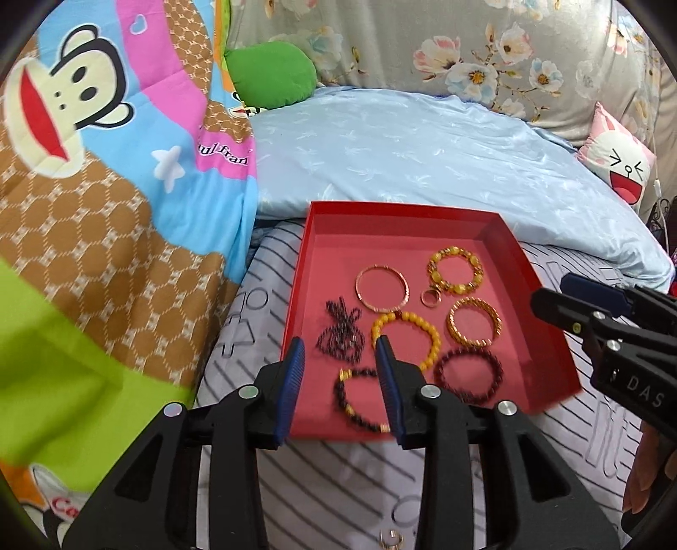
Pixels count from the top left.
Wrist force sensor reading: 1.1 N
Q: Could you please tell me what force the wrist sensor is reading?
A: The wrist force sensor is reading 1.1 N.
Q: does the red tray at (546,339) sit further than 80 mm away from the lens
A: Yes.
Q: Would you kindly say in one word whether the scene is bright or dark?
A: Bright
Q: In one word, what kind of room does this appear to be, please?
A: Bedroom
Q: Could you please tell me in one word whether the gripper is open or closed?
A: Open
